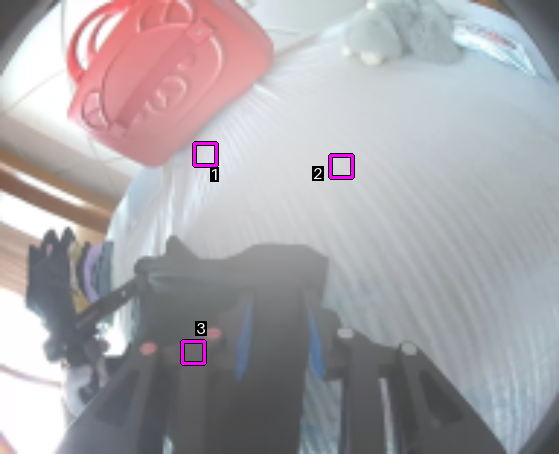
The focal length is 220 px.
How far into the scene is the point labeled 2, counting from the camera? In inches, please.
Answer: 6.3
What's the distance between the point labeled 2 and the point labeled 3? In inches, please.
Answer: 6.3
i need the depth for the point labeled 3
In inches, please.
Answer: 2.5
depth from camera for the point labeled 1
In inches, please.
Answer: 11.5
